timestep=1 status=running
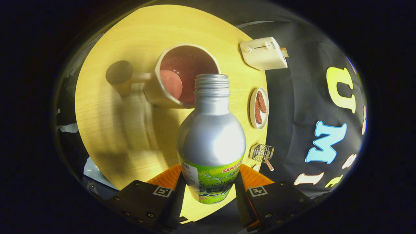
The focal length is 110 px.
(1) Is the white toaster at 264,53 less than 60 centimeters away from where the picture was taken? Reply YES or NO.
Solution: YES
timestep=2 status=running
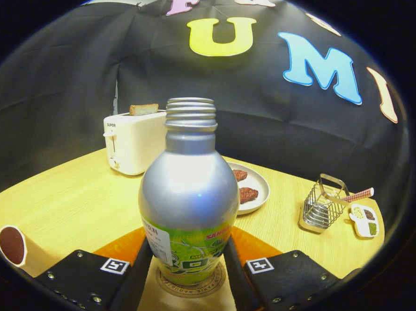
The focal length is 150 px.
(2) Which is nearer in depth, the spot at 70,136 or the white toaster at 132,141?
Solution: The white toaster at 132,141
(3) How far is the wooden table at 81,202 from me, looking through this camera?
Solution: Roughly 23.0 centimeters
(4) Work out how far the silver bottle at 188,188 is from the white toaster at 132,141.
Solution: Roughly 29.6 centimeters
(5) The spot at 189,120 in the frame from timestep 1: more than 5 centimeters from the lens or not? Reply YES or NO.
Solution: YES
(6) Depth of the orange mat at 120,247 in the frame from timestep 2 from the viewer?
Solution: Roughly 7.9 centimeters
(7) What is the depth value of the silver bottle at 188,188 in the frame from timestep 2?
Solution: Roughly 7.2 centimeters
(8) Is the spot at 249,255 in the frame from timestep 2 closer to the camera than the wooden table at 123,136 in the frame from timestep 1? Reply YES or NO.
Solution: YES
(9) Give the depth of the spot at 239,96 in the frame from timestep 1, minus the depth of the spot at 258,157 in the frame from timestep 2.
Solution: -18.5 centimeters
